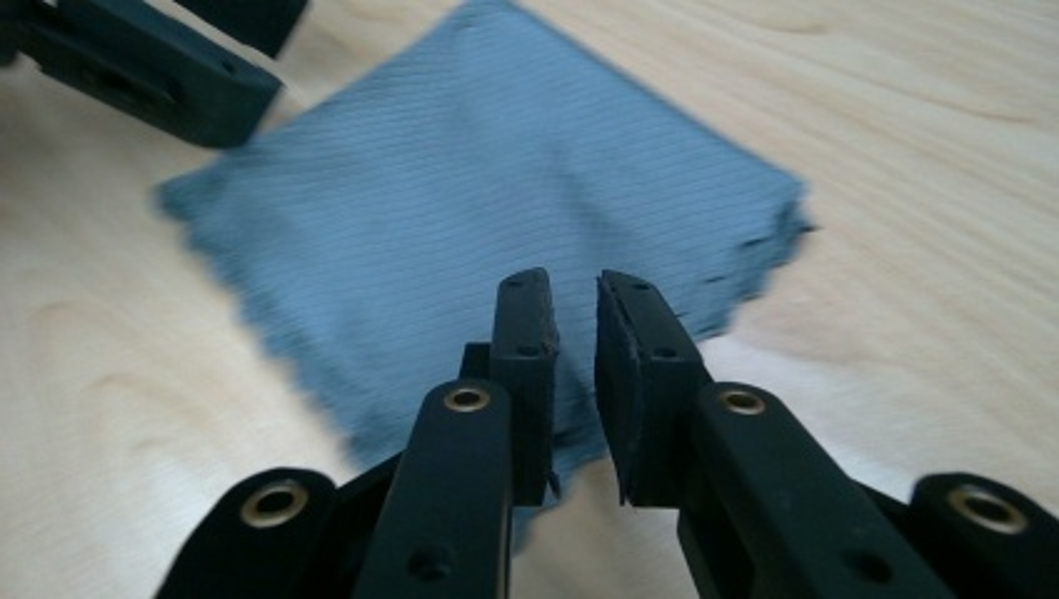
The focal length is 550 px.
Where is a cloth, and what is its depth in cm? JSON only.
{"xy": [473, 188], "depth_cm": 14.8}
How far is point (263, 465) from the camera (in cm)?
11.6
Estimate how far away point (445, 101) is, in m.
0.162
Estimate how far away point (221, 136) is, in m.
0.136
